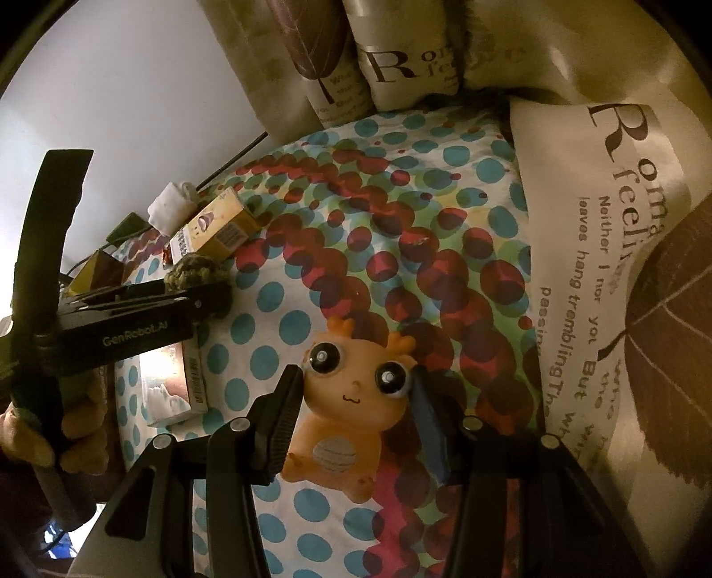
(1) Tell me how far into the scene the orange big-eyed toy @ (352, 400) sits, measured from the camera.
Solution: It's about 10.2 cm away.
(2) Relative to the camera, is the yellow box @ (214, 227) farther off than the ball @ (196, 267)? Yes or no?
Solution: Yes.
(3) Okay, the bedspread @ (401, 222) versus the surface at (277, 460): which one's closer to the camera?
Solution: The surface at (277, 460).
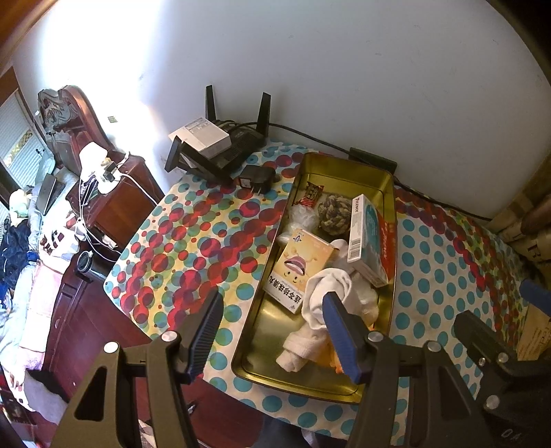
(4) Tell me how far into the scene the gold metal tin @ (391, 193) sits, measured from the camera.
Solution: It's about 28.1 cm away.
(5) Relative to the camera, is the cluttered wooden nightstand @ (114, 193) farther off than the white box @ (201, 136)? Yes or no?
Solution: Yes.
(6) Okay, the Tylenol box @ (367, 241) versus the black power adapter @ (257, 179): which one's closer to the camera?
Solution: The Tylenol box.
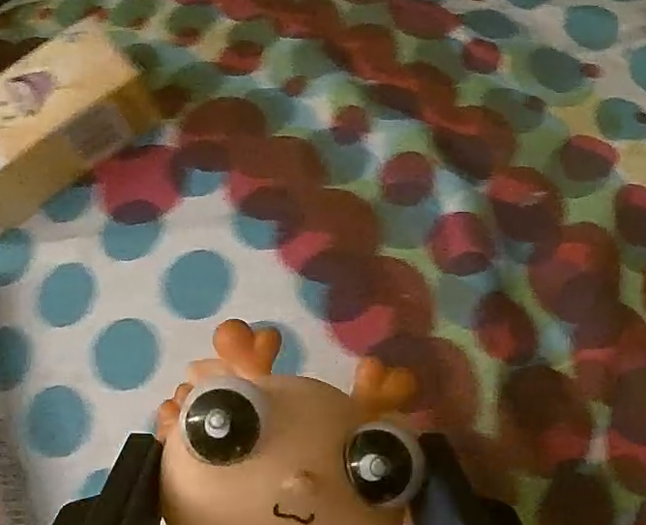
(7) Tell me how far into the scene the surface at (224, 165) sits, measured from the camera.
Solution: It's about 20.8 cm away.
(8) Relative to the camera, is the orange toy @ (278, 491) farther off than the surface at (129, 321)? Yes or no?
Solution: No.
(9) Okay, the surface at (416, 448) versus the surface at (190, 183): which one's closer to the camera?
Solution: The surface at (416, 448).
